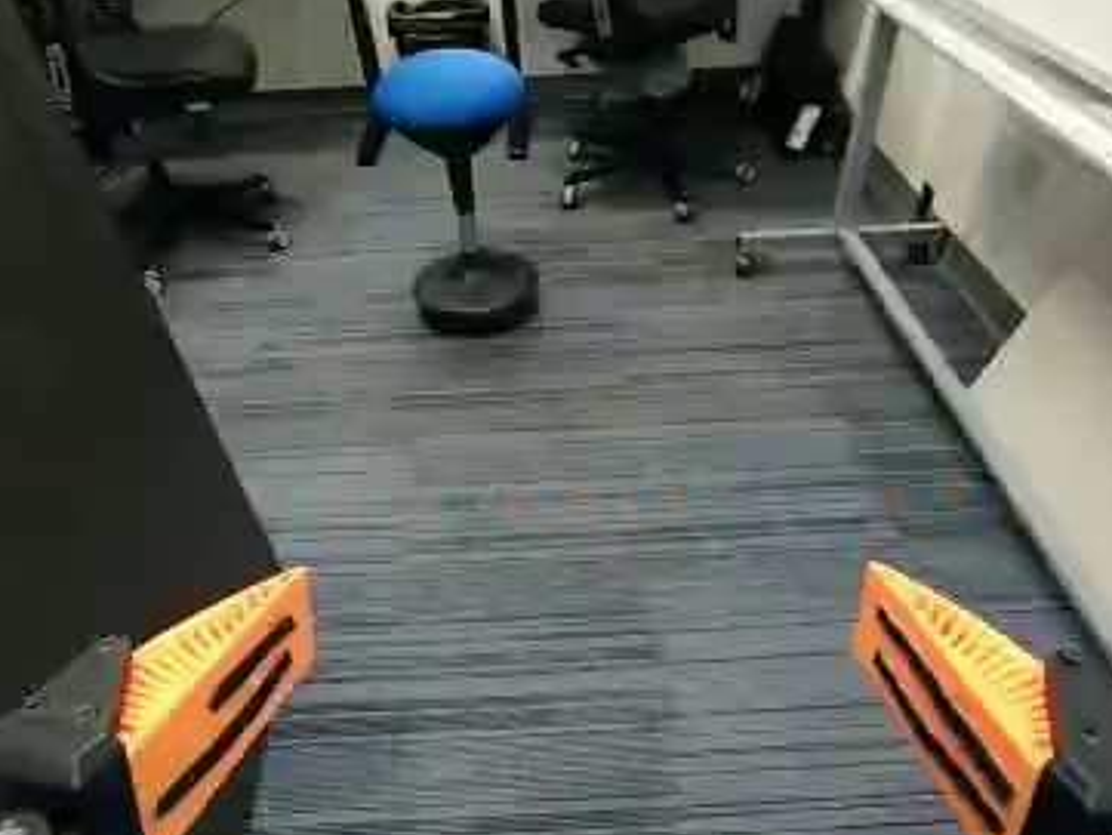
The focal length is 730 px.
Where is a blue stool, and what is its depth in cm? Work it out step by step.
Position in the image: (448, 97)
Opposite edges: (444, 49), (467, 335)
Span in pixels = sqrt((467 - 444)**2 + (335 - 49)**2) = 287 px
Physical span ~ 62.4 cm
Depth = focal length * physical span / span in pixels = 730 * 62.4 / 287 = 158.7 cm
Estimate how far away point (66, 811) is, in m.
0.11
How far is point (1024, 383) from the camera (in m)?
1.38
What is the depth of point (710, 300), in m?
1.92
